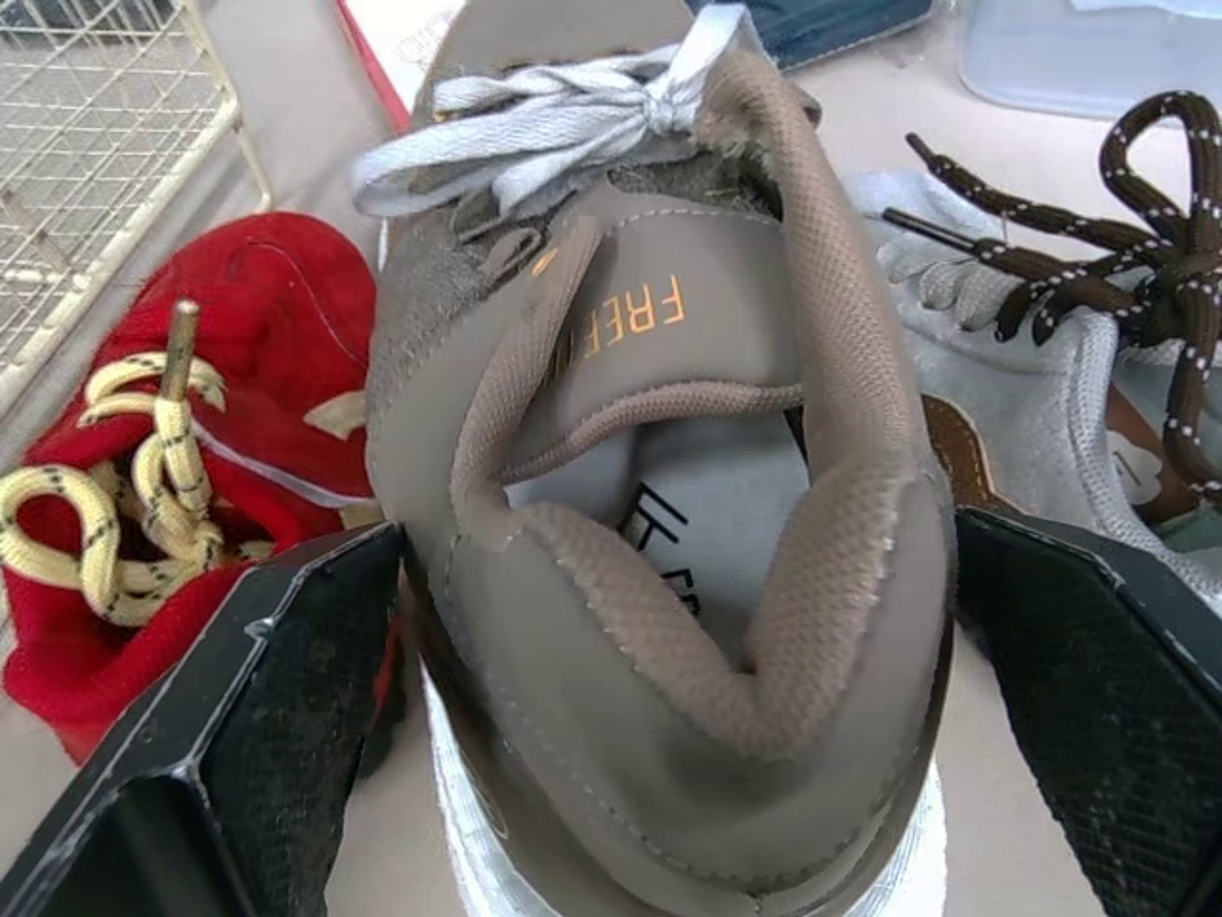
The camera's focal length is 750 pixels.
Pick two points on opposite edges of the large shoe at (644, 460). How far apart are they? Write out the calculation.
Real size ≈ 6.1 cm
Edge pixels: (408, 532), (914, 380)
Size in the image = √((914 - 408)² + (532 - 380)²) = 528 px
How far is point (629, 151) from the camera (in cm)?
10.5
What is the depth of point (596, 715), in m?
0.06
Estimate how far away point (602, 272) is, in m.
0.10
